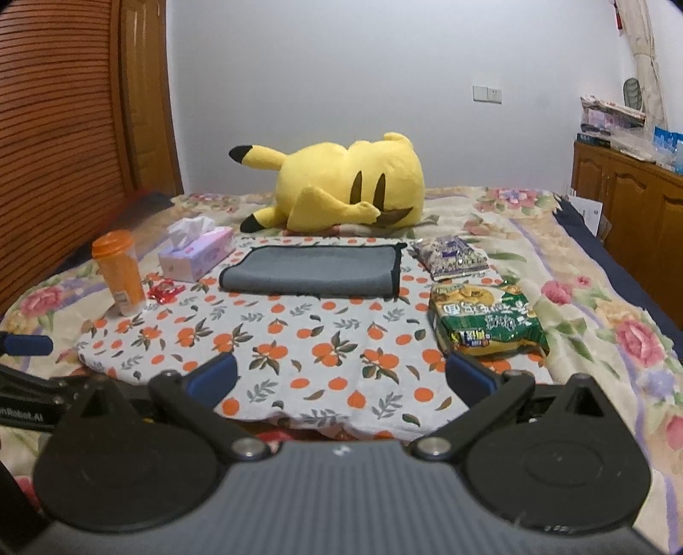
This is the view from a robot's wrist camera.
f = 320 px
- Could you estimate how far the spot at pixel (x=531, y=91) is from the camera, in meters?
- 1.334 m
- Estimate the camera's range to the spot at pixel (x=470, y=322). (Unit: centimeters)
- 35.2 cm
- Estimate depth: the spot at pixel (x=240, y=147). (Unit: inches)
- 30.7 in
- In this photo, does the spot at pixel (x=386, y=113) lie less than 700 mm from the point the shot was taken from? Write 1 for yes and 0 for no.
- 0
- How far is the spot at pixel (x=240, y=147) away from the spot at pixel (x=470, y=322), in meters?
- 0.737 m
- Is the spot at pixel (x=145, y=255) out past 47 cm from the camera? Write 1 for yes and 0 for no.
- 1
